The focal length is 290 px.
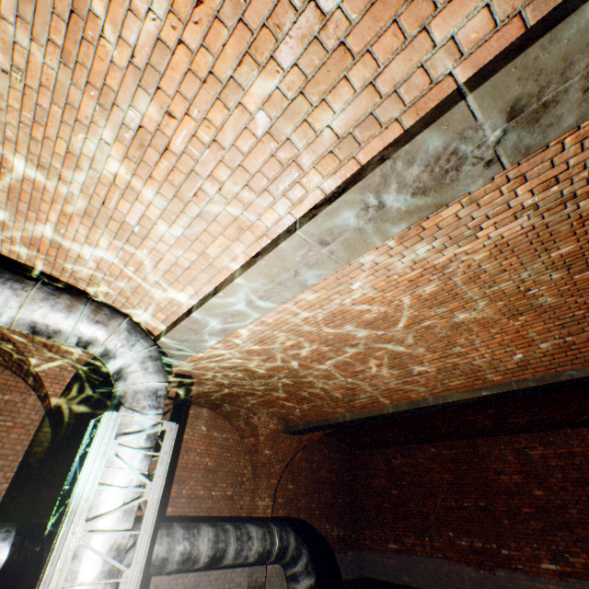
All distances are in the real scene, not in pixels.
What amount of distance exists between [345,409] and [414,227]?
18.8 ft

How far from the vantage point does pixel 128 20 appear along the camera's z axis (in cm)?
161

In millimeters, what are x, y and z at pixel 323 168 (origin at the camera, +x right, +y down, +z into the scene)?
(197, -855, 2004)

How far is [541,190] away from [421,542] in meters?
11.1

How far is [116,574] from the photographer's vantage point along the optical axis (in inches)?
108

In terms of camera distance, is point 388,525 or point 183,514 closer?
point 183,514

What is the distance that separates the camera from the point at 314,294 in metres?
3.28

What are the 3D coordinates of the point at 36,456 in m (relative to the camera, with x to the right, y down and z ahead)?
(-5.08, 3.20, 5.80)

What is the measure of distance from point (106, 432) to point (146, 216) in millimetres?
2215

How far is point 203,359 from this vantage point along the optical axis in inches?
195

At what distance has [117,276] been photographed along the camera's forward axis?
3.30 metres

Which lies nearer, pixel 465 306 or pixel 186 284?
pixel 186 284

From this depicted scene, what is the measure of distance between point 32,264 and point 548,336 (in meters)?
6.71

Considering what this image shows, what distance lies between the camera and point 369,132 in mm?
1793

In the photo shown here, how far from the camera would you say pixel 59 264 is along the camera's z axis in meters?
3.32

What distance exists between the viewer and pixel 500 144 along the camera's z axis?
5.43 ft

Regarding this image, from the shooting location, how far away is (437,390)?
569 cm

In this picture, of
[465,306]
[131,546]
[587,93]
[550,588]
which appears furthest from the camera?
[550,588]

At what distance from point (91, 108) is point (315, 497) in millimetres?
11383

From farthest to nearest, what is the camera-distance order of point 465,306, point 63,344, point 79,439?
1. point 79,439
2. point 63,344
3. point 465,306

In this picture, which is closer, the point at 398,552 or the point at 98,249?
the point at 98,249

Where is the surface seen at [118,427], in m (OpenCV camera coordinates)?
(-1.93, 1.45, 3.22)

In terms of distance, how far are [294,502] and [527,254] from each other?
958 cm
